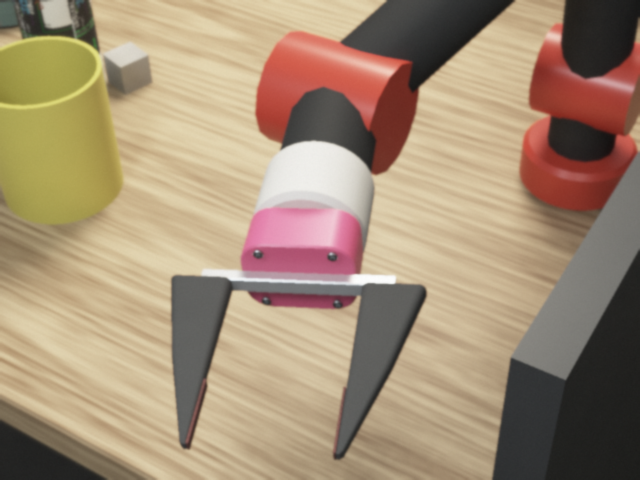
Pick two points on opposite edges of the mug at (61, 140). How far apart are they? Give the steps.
Actual size ≈ 13.6 cm
Edge pixels: (61, 223), (62, 37)
Size in the image = √((62 - 61)² + (223 - 37)²) = 186 px
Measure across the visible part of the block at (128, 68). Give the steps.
Actual size ≈ 3.8 cm
Edge pixels: (119, 47), (137, 89)
Size in the image = √((137 - 119)² + (89 - 47)²) = 46 px
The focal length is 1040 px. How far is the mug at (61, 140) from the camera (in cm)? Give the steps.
Depth = focal length · actual size / size in the image = 1040 · 13.6 / 186 = 76.0 cm
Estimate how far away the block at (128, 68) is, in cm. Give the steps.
Depth = focal length · actual size / size in the image = 1040 · 3.8 / 46 = 85.9 cm
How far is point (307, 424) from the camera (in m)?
0.630
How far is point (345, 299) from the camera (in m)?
0.484
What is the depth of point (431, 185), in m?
0.794
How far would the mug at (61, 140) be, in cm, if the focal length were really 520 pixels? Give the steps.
Depth = focal length · actual size / size in the image = 520 · 13.6 / 186 = 38.0 cm
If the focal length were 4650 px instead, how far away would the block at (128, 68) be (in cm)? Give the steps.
Depth = focal length · actual size / size in the image = 4650 · 3.8 / 46 = 384.1 cm
